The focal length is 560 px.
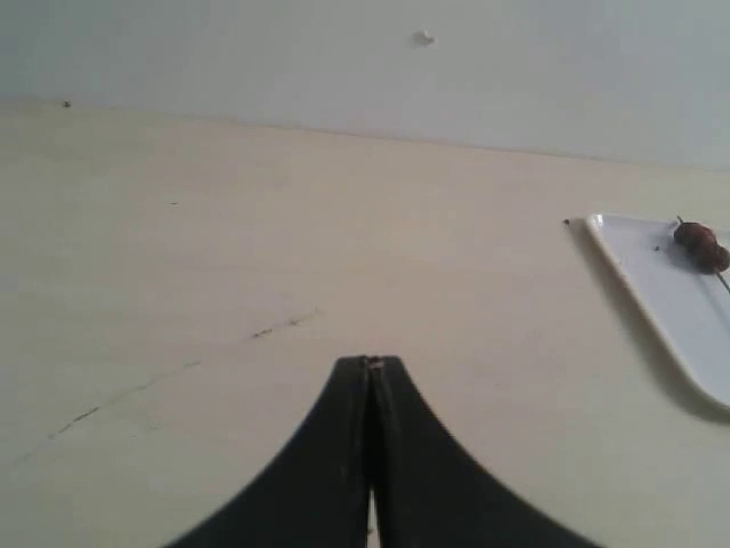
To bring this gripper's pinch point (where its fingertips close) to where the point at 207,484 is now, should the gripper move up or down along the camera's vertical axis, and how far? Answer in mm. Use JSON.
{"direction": "down", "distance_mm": 87}

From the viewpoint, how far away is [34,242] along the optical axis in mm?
427

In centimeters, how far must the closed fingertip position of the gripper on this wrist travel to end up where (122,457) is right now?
22.4

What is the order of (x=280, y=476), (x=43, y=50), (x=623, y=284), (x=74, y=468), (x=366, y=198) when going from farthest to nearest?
1. (x=43, y=50)
2. (x=366, y=198)
3. (x=623, y=284)
4. (x=74, y=468)
5. (x=280, y=476)

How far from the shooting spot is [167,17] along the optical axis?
592 millimetres

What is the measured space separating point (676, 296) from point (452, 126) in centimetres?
32.9

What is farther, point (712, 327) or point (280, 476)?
point (712, 327)

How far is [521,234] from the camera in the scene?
0.532 metres

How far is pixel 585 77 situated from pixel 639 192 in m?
0.151

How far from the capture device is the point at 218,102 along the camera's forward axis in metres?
0.652

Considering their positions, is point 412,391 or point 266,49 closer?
point 412,391

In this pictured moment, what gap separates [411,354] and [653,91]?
0.517 metres

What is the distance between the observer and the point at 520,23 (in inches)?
24.75

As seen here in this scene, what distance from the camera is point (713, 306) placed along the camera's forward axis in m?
0.467

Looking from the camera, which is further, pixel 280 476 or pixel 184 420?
pixel 184 420

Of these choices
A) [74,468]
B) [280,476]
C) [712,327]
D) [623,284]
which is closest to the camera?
[280,476]

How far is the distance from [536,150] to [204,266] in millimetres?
468

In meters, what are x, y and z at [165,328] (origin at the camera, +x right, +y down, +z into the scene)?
(-0.129, 0.052, 0.370)

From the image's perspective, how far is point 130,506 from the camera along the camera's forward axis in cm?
27.0

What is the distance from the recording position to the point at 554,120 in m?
0.701

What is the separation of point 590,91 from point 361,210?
0.350 m

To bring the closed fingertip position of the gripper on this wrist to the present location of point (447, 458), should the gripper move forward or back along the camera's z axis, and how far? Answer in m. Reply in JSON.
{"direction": "back", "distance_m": 0.042}

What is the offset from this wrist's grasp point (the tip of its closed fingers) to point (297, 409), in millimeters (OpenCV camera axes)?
(-40, 62, 211)

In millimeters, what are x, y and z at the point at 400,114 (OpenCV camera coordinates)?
(46, -162, 680)

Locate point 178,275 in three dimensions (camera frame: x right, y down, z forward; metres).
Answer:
(-0.137, 0.020, 0.417)

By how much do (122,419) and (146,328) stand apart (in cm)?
7.2

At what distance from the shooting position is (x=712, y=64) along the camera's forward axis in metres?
0.675
